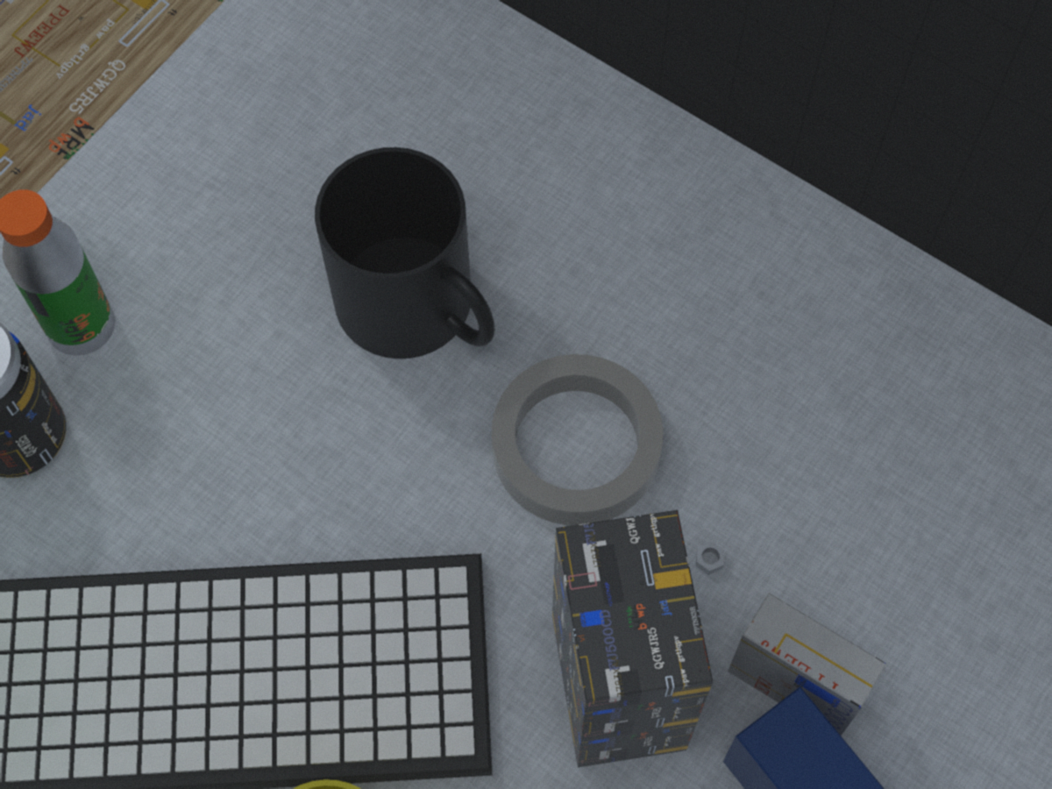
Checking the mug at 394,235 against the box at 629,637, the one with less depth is the box.
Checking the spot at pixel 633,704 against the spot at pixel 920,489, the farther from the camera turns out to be the spot at pixel 920,489.
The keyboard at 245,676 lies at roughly 969 mm from the camera.
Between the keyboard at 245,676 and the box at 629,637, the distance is 254 mm.
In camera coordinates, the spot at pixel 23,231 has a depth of 949 mm.
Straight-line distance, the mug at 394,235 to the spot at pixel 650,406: 208 mm.
